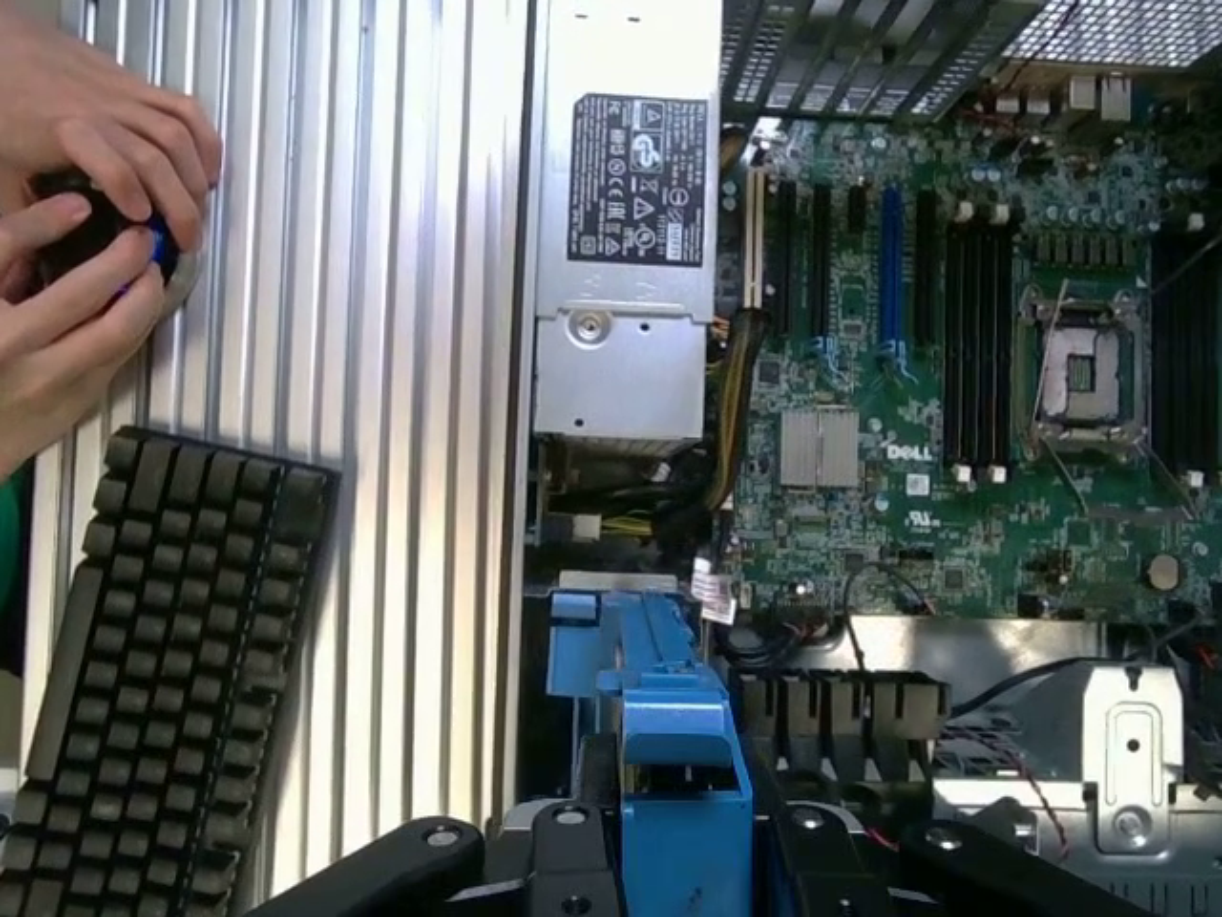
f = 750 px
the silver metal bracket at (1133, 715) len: 0.084 m.
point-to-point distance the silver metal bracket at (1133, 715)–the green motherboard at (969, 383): 0.186 m.
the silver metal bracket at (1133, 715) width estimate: 0.046 m.
